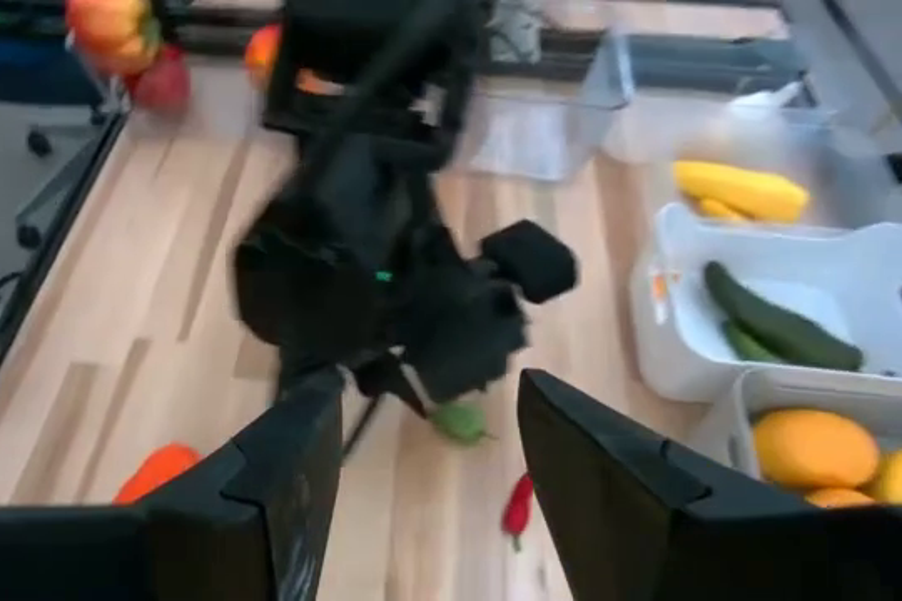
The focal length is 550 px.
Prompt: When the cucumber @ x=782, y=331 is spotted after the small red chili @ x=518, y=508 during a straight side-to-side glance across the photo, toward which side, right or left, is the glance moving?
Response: right

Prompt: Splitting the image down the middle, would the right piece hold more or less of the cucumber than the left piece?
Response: more

